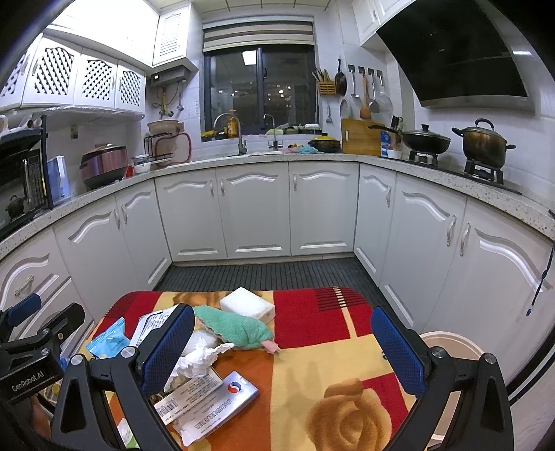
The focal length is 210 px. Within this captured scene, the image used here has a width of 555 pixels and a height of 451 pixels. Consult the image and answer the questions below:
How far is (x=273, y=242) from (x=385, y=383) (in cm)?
131.5

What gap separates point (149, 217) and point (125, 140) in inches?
34.47

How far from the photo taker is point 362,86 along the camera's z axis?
1.253 meters

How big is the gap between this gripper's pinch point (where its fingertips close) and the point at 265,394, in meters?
0.196

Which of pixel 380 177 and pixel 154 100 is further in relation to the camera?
pixel 154 100

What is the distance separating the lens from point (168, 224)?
140.5cm

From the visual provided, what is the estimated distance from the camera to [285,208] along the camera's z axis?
1398mm

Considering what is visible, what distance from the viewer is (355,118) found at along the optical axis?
1.386 m

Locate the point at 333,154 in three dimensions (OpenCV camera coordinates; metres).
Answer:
(0.343, -0.576, 1.238)

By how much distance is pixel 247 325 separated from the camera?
0.969 feet

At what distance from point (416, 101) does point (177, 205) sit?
1980 mm

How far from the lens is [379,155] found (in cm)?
140.1

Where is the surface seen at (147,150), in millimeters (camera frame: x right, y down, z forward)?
(-1176, -850, 1507)

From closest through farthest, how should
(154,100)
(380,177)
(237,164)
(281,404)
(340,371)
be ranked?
(281,404)
(340,371)
(380,177)
(237,164)
(154,100)

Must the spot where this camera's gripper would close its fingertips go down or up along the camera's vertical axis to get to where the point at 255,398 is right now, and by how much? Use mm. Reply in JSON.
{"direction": "down", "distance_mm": 165}

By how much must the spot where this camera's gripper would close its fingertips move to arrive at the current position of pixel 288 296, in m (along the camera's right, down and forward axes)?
(0.018, 0.068, 0.302)

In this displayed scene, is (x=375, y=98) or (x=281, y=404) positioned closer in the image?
(x=281, y=404)

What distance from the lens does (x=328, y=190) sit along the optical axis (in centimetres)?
135.2

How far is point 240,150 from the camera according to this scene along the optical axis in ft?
5.234

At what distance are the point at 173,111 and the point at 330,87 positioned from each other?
142.1 cm

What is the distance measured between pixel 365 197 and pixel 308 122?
1029 millimetres

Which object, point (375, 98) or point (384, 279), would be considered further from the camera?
point (375, 98)

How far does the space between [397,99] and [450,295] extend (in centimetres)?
152.5

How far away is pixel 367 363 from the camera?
26.7 cm

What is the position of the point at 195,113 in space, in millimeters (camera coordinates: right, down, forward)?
(-751, -1190, 1542)

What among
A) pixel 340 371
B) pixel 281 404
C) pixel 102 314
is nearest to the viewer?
pixel 281 404

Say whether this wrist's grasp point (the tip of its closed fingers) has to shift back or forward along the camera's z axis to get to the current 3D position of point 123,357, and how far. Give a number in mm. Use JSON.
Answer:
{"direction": "back", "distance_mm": 72}
